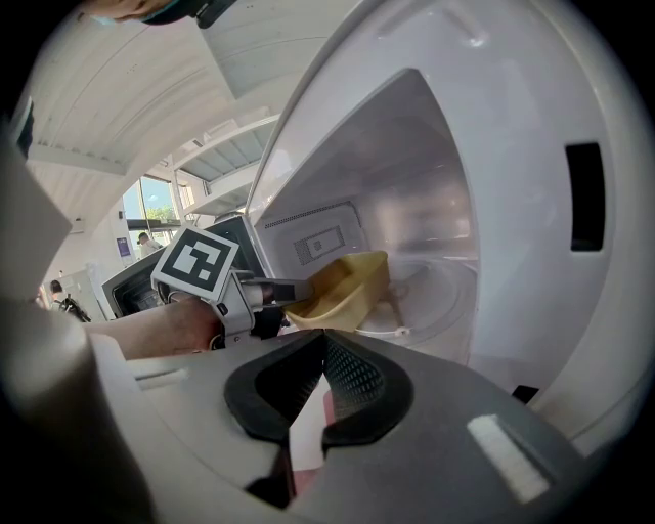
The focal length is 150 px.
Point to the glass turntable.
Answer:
(435, 292)

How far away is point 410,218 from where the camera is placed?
311 mm

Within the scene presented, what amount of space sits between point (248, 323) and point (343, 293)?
162 millimetres

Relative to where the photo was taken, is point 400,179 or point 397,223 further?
point 397,223

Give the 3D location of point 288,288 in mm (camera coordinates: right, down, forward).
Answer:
(-49, 38, 191)

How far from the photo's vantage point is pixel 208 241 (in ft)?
0.436

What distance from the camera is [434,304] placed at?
0.175 m

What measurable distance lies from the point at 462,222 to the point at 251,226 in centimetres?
38.1

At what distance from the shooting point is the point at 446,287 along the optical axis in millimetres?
194

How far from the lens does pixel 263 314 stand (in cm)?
19.2

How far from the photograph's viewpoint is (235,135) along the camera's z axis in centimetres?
89.7

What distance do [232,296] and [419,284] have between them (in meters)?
0.256

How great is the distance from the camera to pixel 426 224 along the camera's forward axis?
0.288m

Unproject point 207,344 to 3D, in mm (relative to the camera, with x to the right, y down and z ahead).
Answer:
(-126, 92, 127)

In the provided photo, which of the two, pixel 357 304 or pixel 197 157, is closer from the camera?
pixel 357 304

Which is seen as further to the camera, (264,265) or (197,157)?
(197,157)

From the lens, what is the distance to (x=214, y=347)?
127mm

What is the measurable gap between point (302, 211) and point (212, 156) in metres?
1.406
